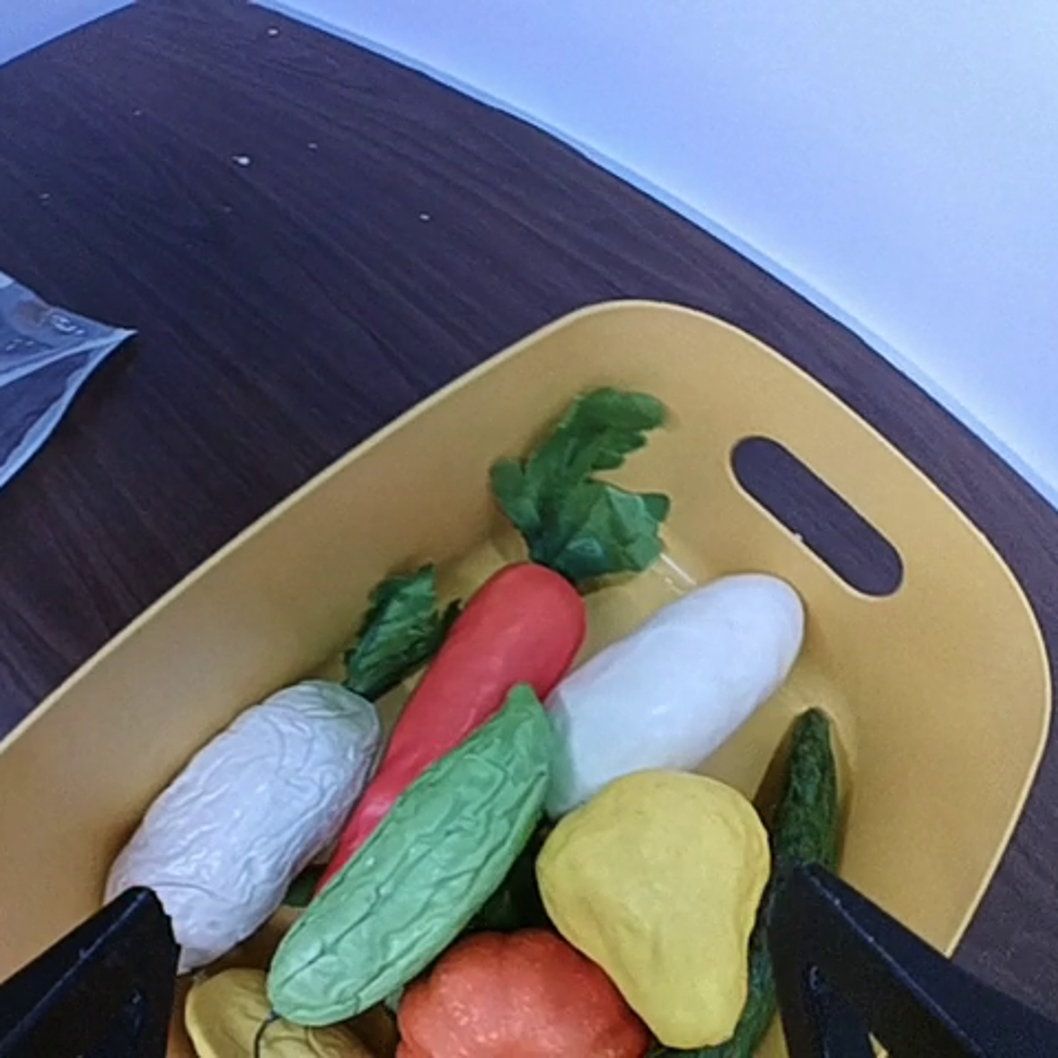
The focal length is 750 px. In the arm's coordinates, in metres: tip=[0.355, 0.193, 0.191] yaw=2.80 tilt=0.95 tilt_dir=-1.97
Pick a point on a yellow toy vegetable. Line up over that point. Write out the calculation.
Yellow toy vegetable: at (653, 876)
Spot straight below the gripper: (441, 924)
Gap right in the image ~ 0.056 m
Gap up in the image ~ 0.010 m
Image right, in the arm's axes = (cos(yaw), sin(yaw)) = (cos(2.80), sin(2.80)) = (-0.942, 0.335)
Image up, in the arm's axes = (-sin(yaw), cos(yaw)) = (-0.335, -0.942)
Move = gap right * image right + gap up * image up = 0.056 * (-0.942, 0.335) + 0.010 * (-0.335, -0.942) = (-0.056, 0.009) m
Target = tip + move = (0.355, 0.193) + (-0.056, 0.009) = (0.299, 0.202) m
Length of the move = sqrt((-0.056)**2 + 0.009**2) = 0.057 m
Lined up already (within 0.02 m)? 0.057 >= 0.02, so no
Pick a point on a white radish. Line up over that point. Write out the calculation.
White radish: at (673, 688)
Spot straight below the gripper: (441, 924)
Gap right in the image ~ 0.077 m
Gap up in the image ~ 0.073 m
Image right, in the arm's axes = (cos(yaw), sin(yaw)) = (cos(2.80), sin(2.80)) = (-0.942, 0.335)
Image up, in the arm's axes = (-sin(yaw), cos(yaw)) = (-0.335, -0.942)
Move = gap right * image right + gap up * image up = 0.077 * (-0.942, 0.335) + 0.073 * (-0.335, -0.942) = (-0.097, -0.043) m
Target = tip + move = (0.355, 0.193) + (-0.097, -0.043) = (0.258, 0.150) m
Length of the move = sqrt((-0.097)**2 + (-0.043)**2) = 0.106 m
Lined up already (within 0.02 m)? 0.106 >= 0.02, so no
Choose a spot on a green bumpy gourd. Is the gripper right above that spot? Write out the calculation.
Green bumpy gourd: at (452, 836)
Spot straight below the gripper: (441, 924)
Gap right in the image ~ 0.004 m
Gap up in the image ~ 0.026 m
Image right, in the arm's axes = (cos(yaw), sin(yaw)) = (cos(2.80), sin(2.80)) = (-0.942, 0.335)
Image up, in the arm's axes = (-sin(yaw), cos(yaw)) = (-0.335, -0.942)
Move = gap right * image right + gap up * image up = 0.004 * (-0.942, 0.335) + 0.026 * (-0.335, -0.942) = (-0.012, -0.023) m
Target = tip + move = (0.355, 0.193) + (-0.012, -0.023) = (0.343, 0.170) m
Length of the move = sqrt((-0.012)**2 + (-0.023)**2) = 0.026 m
Lined up (within 0.02 m)? 0.026 >= 0.02, so no
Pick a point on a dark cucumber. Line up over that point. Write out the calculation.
Dark cucumber: at (805, 825)
Spot straight below the gripper: (441, 924)
Gap right in the image ~ 0.129 m
Gap up in the image ~ 0.025 m
Image right, in the arm's axes = (cos(yaw), sin(yaw)) = (cos(2.80), sin(2.80)) = (-0.942, 0.335)
Image up, in the arm's axes = (-sin(yaw), cos(yaw)) = (-0.335, -0.942)
Move = gap right * image right + gap up * image up = 0.129 * (-0.942, 0.335) + 0.025 * (-0.335, -0.942) = (-0.130, 0.020) m
Target = tip + move = (0.355, 0.193) + (-0.130, 0.020) = (0.225, 0.213) m
Length of the move = sqrt((-0.130)**2 + 0.020**2) = 0.132 m
Lined up already (within 0.02 m)? 0.132 >= 0.02, so no
